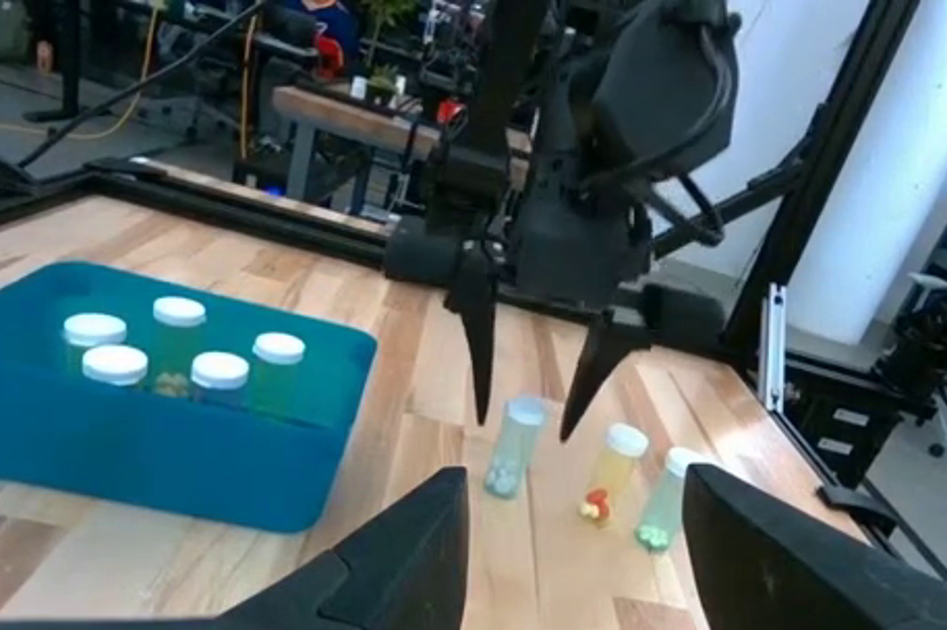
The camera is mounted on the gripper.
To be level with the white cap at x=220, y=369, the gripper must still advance 8.6 inches.
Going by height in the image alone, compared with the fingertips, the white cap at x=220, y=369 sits higher.
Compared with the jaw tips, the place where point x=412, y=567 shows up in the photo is lower.
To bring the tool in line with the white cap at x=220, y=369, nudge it left.
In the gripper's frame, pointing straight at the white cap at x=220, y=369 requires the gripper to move down.
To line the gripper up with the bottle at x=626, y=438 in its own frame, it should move 2.1 inches to the right and 4.7 inches down.
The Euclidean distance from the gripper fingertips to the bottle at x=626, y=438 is 12.1 inches.
